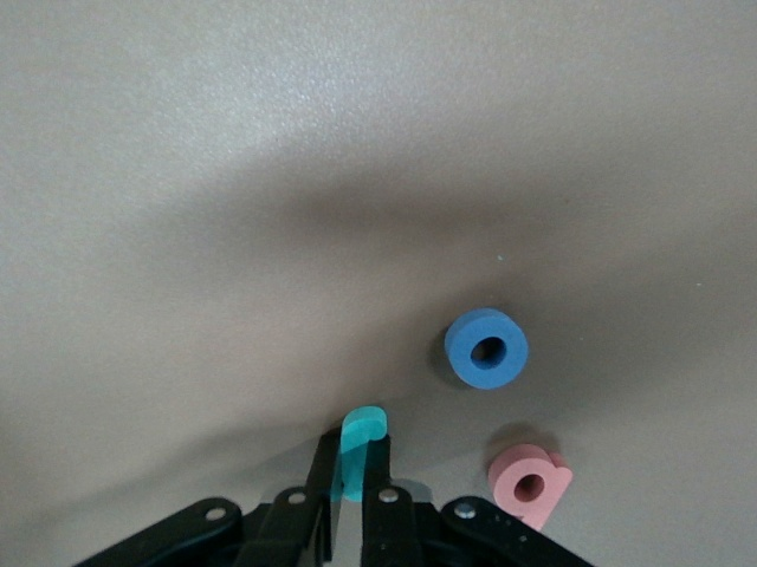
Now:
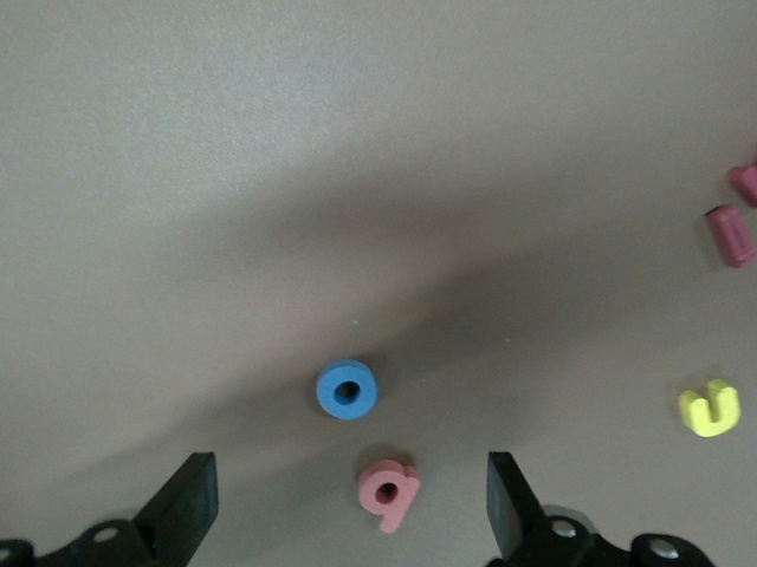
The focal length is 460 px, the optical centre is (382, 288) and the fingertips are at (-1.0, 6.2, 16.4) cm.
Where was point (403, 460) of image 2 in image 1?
[548, 445]
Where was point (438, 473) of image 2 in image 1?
[590, 463]
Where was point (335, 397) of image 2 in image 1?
[472, 360]
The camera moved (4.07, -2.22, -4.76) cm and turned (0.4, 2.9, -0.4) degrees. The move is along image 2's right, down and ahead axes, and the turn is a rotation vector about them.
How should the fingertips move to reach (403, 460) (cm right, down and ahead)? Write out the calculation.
Match in image 1: (548, 445)
Lens distortion: small
With the camera's turn undone = (548, 445) rotated by (-0.4, -2.9, 0.4) degrees = (521, 447)
Shift in x = 521 - 403 = 118 px
Pixels from centre = 521 - 382 = 139 px
Depth = (focal length × move right - pixels from centre × move ahead) / shift = (460 × 4.07 - 139 × (-4.76)) / 118 = (1872.2 - (-661.64)) / 118 = 2533.84 / 118 = 21.5 cm
Right of the camera = (x - centre x) × depth / focal length = (403 - 382) × 21.5 / 460 = 1.0 cm
Down from the camera = (y - centre y) × depth / focal length = (460 - 288) × 21.5 / 460 = 8.0 cm
From the fingertips = (right, down, depth) - fingertips = (1.0, 8.0, 21.5) - (-1.0, 6.2, 16.4) = (2.0, 1.8, 5.1) cm
Would the fingertips close on that exact spot? no
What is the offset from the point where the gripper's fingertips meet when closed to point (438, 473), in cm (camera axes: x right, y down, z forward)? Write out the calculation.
Match in image 1: (590, 463)
Lens distortion: small
With the camera's turn undone = (590, 463) rotated by (-0.4, -2.9, 0.4) degrees = (562, 464)
Shift in x = 562 - 438 = 124 px
Pixels from centre = 562 - 382 = 180 px
Depth = (focal length × move right - pixels from centre × move ahead) / shift = (460 × 4.07 - 180 × (-4.76)) / 124 = (1872.2 - (-856.8)) / 124 = 2729 / 124 = 22.0 cm
Right of the camera = (x - centre x) × depth / focal length = (438 - 382) × 22.0 / 460 = 2.7 cm
Down from the camera = (y - centre y) × depth / focal length = (473 - 288) × 22.0 / 460 = 8.8 cm
From the fingertips = (right, down, depth) - fingertips = (2.7, 8.8, 22.0) - (-1.0, 6.2, 16.4) = (3.7, 2.6, 5.6) cm
Would the fingertips close on that exact spot? no
